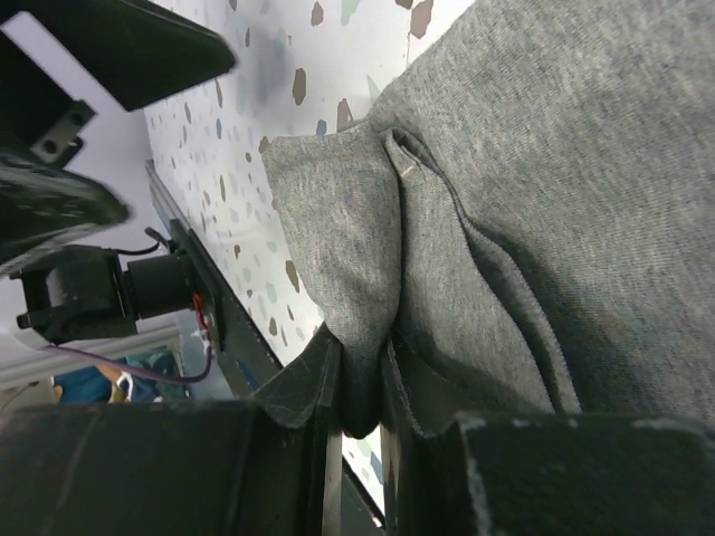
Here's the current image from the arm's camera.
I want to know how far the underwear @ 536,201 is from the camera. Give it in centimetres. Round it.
~9 cm
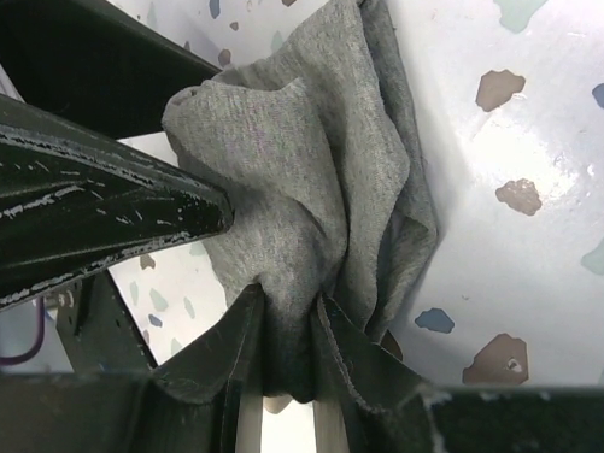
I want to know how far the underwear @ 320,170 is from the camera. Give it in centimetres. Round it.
~13 cm
